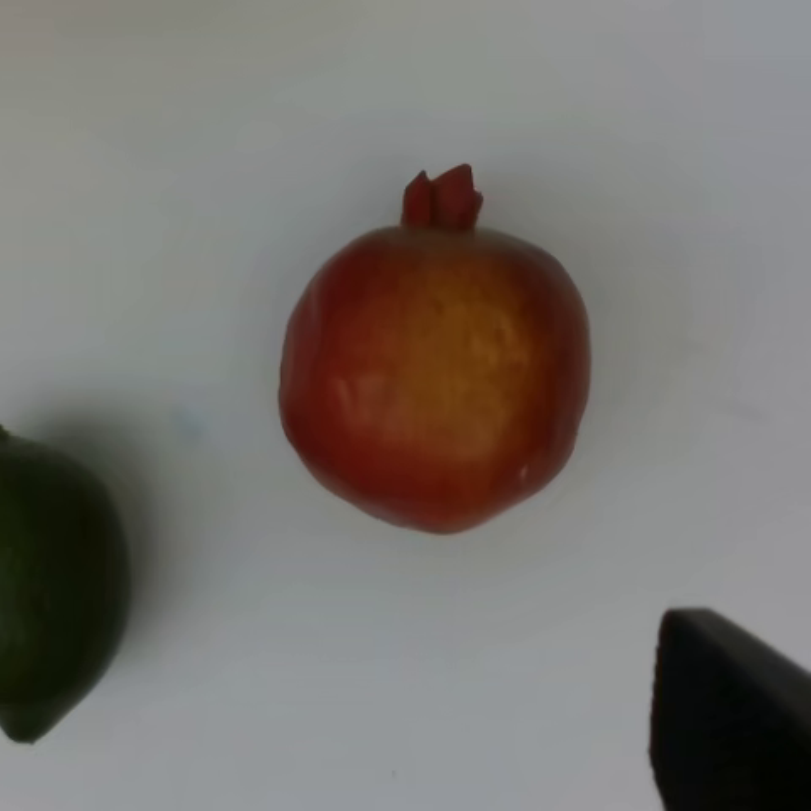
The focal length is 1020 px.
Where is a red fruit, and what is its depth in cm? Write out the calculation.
Position in the image: (435, 382)
Edge pixels: (321, 484), (555, 259)
Apparent span = sqrt((555 - 321)^2 + (484 - 259)^2) = 325 px
Physical span: about 8.0 cm
Distance from the camera = focal length * physical span / apparent span = 1020 * 8.0 / 325 = 25.1 cm
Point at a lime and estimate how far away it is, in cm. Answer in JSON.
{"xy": [16, 576], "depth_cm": 25.7}
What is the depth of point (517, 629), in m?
0.293
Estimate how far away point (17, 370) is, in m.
0.316
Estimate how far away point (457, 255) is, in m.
0.236
